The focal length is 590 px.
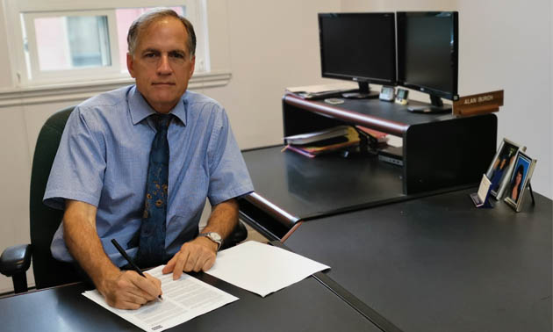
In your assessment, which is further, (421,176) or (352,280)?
(421,176)

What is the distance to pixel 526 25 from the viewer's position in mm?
2684

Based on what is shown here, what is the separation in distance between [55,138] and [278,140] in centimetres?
181

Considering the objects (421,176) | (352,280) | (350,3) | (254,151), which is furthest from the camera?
(350,3)

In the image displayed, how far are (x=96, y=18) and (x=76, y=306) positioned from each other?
207cm

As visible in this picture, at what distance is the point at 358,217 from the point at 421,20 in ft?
2.62

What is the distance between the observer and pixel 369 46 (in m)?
2.42

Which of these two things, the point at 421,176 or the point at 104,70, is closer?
the point at 421,176

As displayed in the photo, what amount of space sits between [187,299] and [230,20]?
82.8 inches

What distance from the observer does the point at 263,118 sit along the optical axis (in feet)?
10.7

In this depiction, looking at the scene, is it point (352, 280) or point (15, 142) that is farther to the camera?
point (15, 142)

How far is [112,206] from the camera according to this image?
161 centimetres

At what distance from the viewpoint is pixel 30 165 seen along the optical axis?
2.86 meters

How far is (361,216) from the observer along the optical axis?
5.94ft

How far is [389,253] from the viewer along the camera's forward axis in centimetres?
153

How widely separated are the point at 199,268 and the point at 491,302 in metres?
0.65

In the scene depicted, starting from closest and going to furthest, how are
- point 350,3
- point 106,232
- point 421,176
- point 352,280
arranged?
point 352,280 < point 106,232 < point 421,176 < point 350,3

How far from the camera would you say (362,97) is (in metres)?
2.53

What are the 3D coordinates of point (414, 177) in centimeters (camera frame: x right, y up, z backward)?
(46, -4, -198)

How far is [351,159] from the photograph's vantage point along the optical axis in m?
2.51

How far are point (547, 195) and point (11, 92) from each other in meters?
2.49

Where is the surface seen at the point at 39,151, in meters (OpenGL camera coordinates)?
(-0.65, 0.04, -1.64)

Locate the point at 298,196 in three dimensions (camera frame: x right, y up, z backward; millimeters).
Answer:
(74, -104, -2033)
